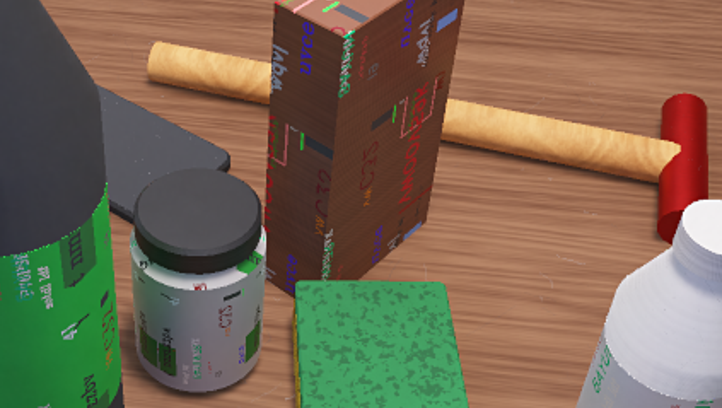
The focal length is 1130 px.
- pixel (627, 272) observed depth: 24.5 inches
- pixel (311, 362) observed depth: 20.3 inches
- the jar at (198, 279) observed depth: 18.9 inches
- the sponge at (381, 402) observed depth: 19.8 inches
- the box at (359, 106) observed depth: 19.8 inches
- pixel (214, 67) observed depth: 27.1 inches
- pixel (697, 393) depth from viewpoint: 17.2 inches
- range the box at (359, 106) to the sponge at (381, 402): 5.2 inches
